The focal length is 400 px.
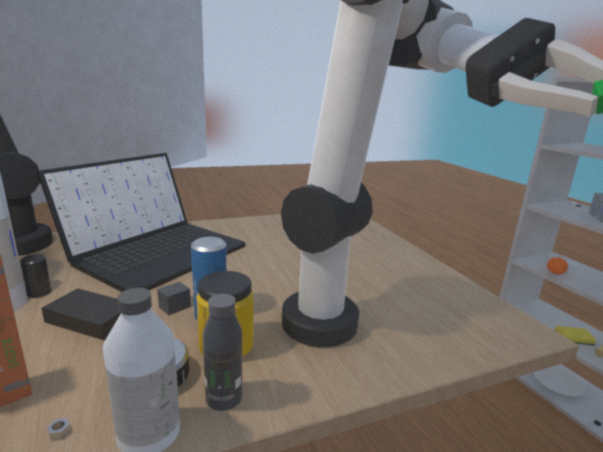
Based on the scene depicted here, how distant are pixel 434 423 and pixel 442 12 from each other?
1289 mm

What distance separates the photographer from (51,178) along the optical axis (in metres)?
0.792

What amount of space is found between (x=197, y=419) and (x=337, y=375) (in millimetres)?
188

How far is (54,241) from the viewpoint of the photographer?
0.920 meters

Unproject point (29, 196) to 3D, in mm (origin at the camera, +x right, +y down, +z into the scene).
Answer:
(-582, -64, 858)

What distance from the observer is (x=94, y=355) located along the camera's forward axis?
0.558 meters

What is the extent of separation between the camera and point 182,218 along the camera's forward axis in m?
1.030

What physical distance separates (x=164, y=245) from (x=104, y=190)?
0.570 ft

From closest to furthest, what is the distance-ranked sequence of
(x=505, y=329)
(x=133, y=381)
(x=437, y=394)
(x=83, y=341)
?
(x=133, y=381)
(x=437, y=394)
(x=83, y=341)
(x=505, y=329)

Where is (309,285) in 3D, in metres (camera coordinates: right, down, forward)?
(0.012, 0.088, 0.598)

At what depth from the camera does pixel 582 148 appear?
132.5cm

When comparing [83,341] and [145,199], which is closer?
[83,341]

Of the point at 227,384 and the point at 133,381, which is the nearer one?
the point at 133,381

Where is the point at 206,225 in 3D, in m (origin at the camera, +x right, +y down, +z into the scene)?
(-0.254, -0.001, 1.065)

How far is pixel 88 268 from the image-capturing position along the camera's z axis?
777 millimetres

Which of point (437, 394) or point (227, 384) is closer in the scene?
point (227, 384)

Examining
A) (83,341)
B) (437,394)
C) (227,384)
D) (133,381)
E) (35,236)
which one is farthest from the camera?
(35,236)

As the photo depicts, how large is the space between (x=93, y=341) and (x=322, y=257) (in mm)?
359

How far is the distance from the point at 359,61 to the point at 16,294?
636mm

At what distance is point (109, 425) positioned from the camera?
17.72 inches

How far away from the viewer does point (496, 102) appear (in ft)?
1.459

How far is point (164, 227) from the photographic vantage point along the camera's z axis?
987 millimetres

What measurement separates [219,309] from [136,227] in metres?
0.575
